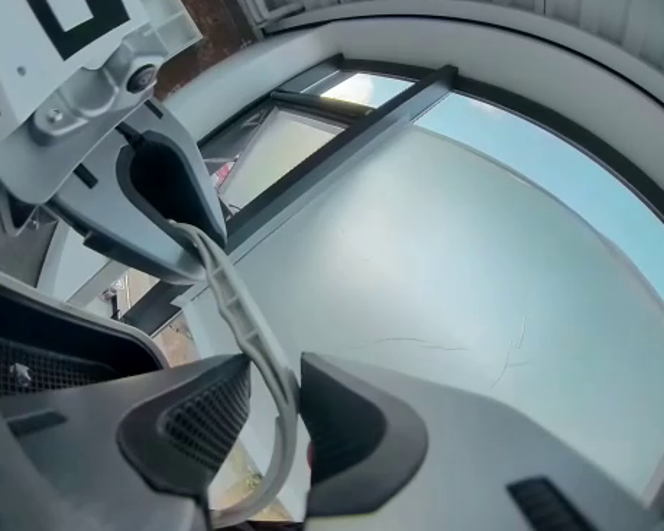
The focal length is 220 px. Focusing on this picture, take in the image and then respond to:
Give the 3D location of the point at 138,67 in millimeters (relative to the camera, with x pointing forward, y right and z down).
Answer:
(51, -83, -92)

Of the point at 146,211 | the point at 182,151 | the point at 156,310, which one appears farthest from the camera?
the point at 156,310

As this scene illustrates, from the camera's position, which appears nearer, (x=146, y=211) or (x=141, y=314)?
(x=146, y=211)

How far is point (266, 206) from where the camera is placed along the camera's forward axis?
694 mm

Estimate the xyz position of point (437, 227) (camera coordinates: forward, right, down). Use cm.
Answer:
(67.3, 33.3, -11.2)

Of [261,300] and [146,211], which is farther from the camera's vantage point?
[261,300]

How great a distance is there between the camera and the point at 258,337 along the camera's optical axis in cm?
10.6

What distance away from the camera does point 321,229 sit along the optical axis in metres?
0.744

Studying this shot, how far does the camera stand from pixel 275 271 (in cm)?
70.2

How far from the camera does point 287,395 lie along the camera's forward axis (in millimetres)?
100

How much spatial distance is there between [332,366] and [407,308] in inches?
21.02

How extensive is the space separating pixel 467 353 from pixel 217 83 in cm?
172.7

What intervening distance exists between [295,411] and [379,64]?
6.454 feet

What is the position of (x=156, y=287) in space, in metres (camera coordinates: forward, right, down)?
(0.629, -0.621, 0.090)

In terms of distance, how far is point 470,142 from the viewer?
0.829 metres

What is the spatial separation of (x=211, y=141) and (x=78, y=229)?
1479 millimetres

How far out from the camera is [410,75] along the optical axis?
1.133 m

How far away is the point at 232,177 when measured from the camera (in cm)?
125.9

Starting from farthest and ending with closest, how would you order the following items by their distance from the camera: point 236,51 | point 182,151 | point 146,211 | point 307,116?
point 236,51 > point 307,116 > point 182,151 > point 146,211

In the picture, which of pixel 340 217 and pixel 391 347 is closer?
pixel 391 347

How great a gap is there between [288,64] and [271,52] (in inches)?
6.42

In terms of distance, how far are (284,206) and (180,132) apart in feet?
2.130

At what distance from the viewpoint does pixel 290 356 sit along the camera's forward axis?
1.888ft
